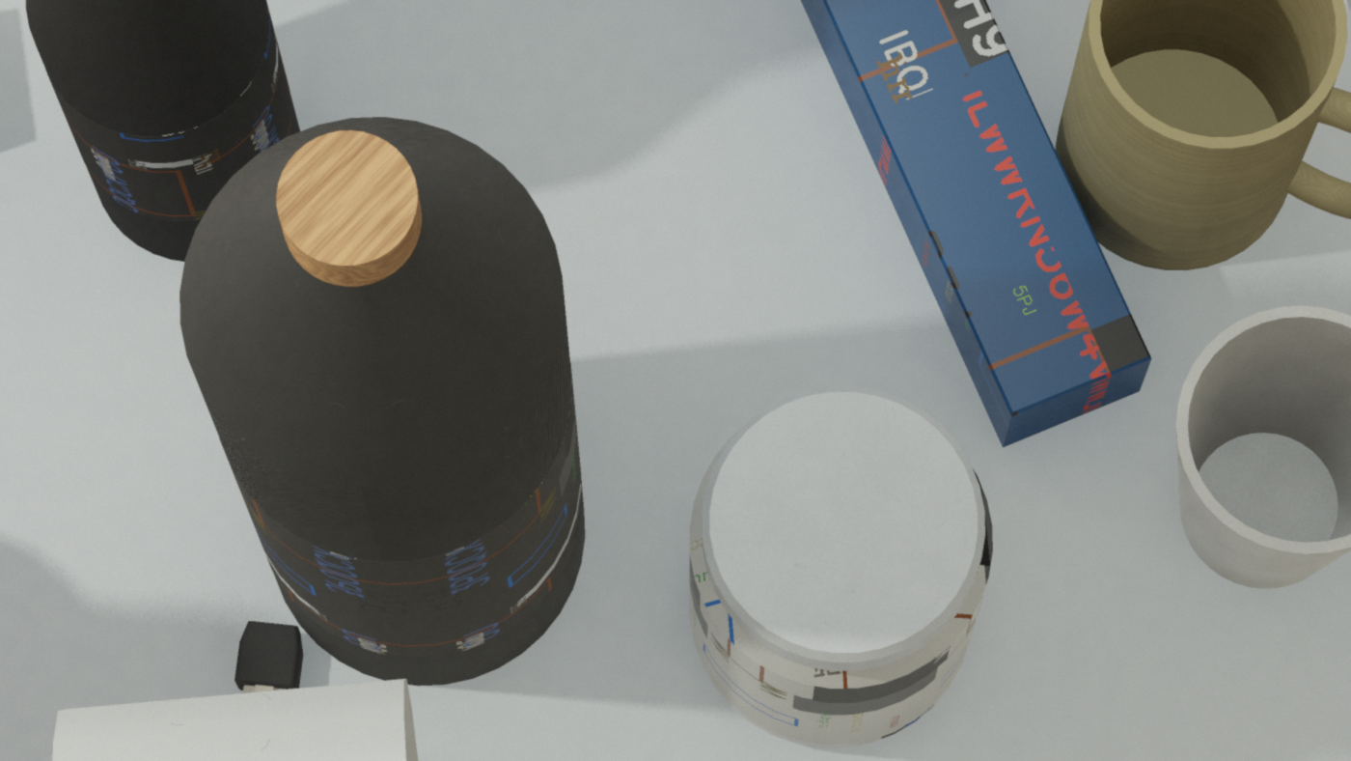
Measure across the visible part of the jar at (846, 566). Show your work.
Actual size ≈ 7.7 cm
Edge pixels: (689, 566), (990, 566)
Size in the image = 990 − 689 = 301 px
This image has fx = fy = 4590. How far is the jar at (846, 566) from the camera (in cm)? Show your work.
Depth = focal length × actual size ÷ size in the image = 4590 × 7.7 ÷ 301 = 117.4 cm
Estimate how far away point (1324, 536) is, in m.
1.269
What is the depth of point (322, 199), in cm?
97.4
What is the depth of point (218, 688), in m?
1.263
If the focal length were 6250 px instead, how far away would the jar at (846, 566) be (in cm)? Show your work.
Depth = focal length × actual size ÷ size in the image = 6250 × 7.7 ÷ 301 = 159.9 cm
